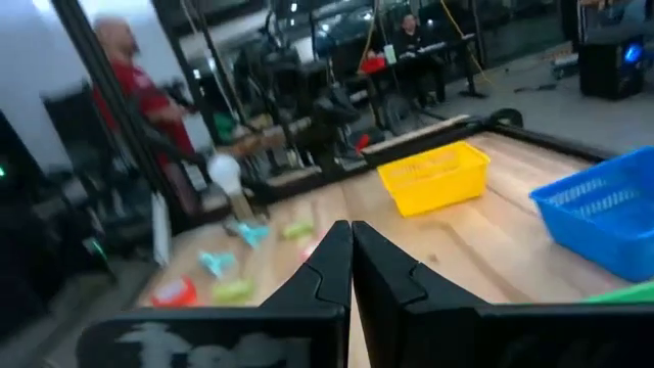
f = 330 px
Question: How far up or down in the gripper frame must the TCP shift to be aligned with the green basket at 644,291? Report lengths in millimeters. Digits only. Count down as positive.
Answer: 87

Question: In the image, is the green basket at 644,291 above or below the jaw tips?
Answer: below

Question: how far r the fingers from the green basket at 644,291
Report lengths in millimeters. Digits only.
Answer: 229

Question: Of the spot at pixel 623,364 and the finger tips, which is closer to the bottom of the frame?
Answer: the spot at pixel 623,364

